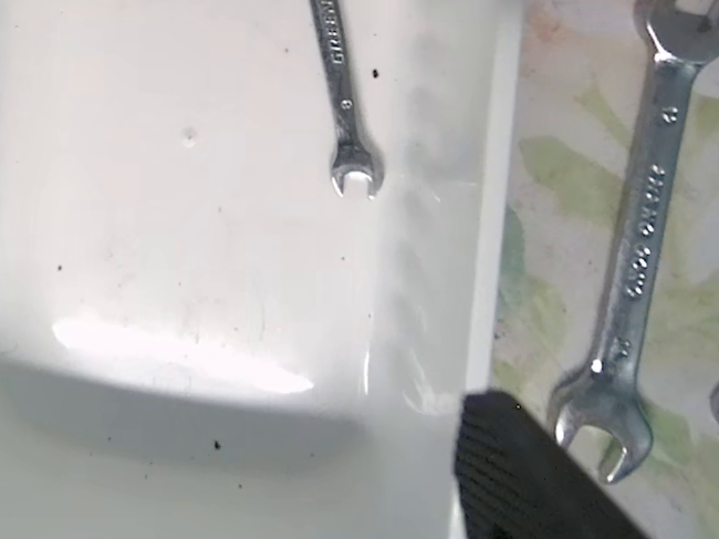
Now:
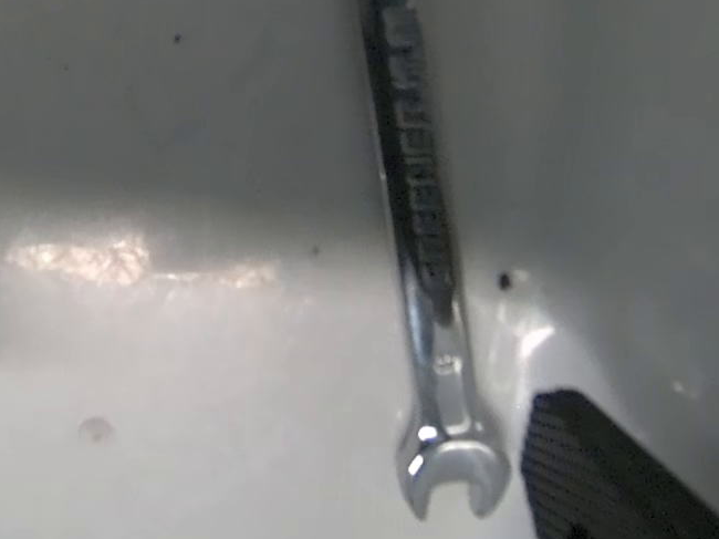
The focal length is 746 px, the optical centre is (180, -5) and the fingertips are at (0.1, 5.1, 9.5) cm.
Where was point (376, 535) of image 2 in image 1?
[321, 206]
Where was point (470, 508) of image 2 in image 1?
[366, 189]
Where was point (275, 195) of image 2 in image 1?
[269, 22]
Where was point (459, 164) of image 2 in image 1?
[348, 12]
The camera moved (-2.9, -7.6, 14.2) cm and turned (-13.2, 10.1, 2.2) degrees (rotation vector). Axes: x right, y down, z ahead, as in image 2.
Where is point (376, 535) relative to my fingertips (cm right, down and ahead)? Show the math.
Same point in image 1: (321, 206)
Lens distortion: small
Corrected for the turn = (321, 206) rotated by (13.2, -10.1, -2.2) degrees = (189, 24)
Parallax in y = 24 − 535 = -511 px
Pixels from centre = 24 − (-5) = 29 px
Depth = (focal length × move down − pixels from centre × move ahead) / parallax = (746 × (-7.6) − 29 × 14.2) / (-511) = (-5669.6 − 411.8) / (-511) = -6081.4 / (-511) = 11.9 cm
Right of the camera ≈ 3.1 cm
Down from the camera ≈ 8.0 cm
From the fingertips = (right, down, depth) − fingertips = (3.1, 8.0, 11.9) − (0.1, 5.1, 9.5) = (3.0, 2.9, 2.4) cm
Would closing now pinch that exact spot? no
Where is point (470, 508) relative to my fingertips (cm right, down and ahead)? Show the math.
Same point in image 1: (366, 189)
Lens distortion: small
Corrected for the turn = (366, 189) rotated by (13.2, -10.1, -2.2) degrees = (230, 5)
Parallax in y = 5 − 508 = -503 px
Pixels from centre = 5 − (-5) = 10 px
Depth = (focal length × move down − pixels from centre × move ahead) / parallax = (746 × (-7.6) − 10 × 14.2) / (-503) = (-5669.6 − 142) / (-503) = -5811.6 / (-503) = 11.6 cm
Right of the camera ≈ 4.5 cm
Down from the camera ≈ 7.4 cm
From the fingertips = (right, down, depth) − fingertips = (4.5, 7.4, 11.6) − (0.1, 5.1, 9.5) = (4.4, 2.3, 2.1) cm
Would closing now pinch that exact spot? no
